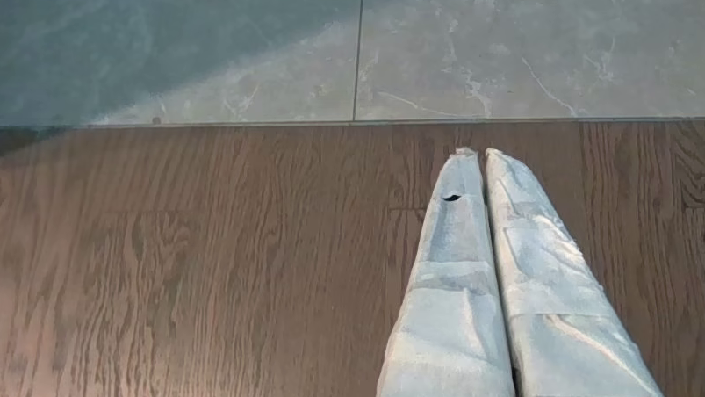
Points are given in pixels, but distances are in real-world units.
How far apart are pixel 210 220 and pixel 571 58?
22.44 inches

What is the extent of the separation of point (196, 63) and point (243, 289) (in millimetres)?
374

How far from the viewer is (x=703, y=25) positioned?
809 millimetres

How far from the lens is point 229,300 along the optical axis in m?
0.755

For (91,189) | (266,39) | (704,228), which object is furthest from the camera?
(266,39)

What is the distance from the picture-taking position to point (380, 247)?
75.3 cm

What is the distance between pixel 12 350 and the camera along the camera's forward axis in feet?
2.551

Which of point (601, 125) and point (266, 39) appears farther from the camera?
point (266, 39)

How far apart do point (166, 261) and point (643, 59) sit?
29.00 inches

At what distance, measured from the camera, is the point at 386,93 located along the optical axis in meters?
0.846

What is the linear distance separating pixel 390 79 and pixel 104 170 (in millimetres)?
427

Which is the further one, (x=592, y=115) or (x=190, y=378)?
(x=592, y=115)

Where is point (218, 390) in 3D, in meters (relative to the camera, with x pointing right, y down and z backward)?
(-0.160, 0.233, -0.714)

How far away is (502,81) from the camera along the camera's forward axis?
824 millimetres

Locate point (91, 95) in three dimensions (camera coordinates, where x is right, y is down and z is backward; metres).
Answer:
(-0.388, -0.155, -0.916)

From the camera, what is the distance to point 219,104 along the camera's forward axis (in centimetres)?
87.9

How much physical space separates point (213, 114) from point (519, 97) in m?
0.449

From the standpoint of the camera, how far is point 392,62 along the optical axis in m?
0.866

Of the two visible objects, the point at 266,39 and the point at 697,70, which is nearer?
the point at 697,70

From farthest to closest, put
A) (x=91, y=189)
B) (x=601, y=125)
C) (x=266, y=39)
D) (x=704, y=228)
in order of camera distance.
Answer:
1. (x=266, y=39)
2. (x=91, y=189)
3. (x=601, y=125)
4. (x=704, y=228)

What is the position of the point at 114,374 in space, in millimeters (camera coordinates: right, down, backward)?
(-289, 217, -742)

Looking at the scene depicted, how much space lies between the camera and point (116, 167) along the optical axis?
0.858 m

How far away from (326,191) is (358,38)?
0.263 m
